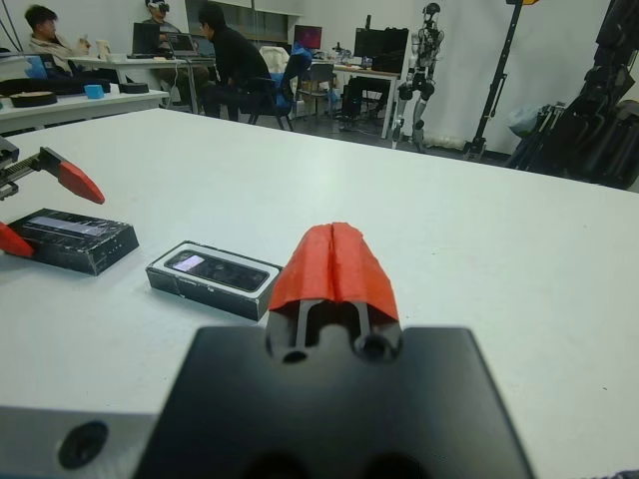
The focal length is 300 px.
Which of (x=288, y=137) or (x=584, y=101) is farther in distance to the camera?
(x=584, y=101)

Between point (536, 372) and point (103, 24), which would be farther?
point (103, 24)

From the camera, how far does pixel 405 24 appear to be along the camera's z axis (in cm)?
314.5

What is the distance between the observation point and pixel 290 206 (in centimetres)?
41.3

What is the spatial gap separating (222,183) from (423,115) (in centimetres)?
326.8

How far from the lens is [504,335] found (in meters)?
0.247

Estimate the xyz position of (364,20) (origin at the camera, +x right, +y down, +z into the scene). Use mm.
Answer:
(403, -2685, 3337)

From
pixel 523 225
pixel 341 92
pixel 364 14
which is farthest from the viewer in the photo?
pixel 341 92

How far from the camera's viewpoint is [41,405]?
17.4cm

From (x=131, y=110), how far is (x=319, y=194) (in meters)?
0.850

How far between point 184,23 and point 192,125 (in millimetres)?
3713

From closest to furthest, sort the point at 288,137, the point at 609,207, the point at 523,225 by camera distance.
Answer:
the point at 523,225 < the point at 609,207 < the point at 288,137

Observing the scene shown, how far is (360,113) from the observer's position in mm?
3869

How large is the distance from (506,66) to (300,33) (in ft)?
8.191

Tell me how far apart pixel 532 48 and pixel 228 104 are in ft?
8.700

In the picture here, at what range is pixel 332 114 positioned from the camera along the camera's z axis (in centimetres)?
383.5

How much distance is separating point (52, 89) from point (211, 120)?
21.06 inches

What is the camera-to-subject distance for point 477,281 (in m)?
0.303

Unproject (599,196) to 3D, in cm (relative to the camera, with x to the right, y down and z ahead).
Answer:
(48.2, -11.1, 52.3)

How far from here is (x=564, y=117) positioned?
58.29 inches

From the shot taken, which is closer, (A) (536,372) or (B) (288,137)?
(A) (536,372)

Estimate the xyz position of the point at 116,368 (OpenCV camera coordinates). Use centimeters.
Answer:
(-14.3, 7.4, 19.9)

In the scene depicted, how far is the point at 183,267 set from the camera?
10.05 inches
